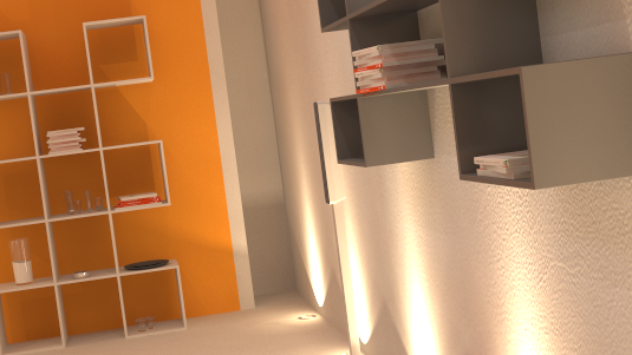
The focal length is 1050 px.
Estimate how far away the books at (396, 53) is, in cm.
349.5
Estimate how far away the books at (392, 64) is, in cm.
349.2
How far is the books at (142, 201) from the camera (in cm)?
667.9
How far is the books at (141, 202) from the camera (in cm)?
667.7
